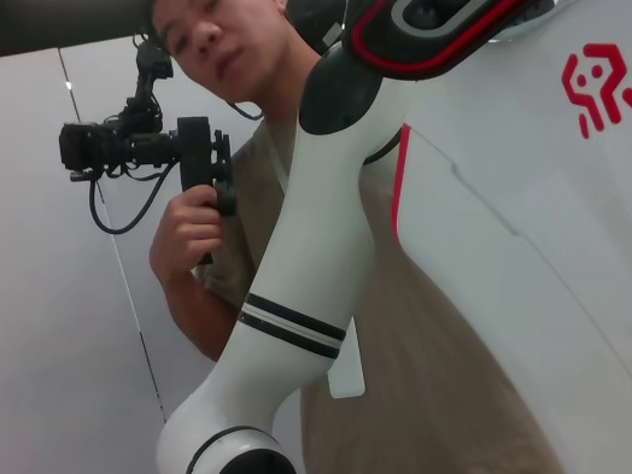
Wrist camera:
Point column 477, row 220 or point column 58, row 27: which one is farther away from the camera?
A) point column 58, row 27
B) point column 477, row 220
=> A
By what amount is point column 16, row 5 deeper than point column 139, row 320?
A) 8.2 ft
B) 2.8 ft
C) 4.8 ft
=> A
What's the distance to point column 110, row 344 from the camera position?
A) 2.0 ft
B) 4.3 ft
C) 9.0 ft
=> B
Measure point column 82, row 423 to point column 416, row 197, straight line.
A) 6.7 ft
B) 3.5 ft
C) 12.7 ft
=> B
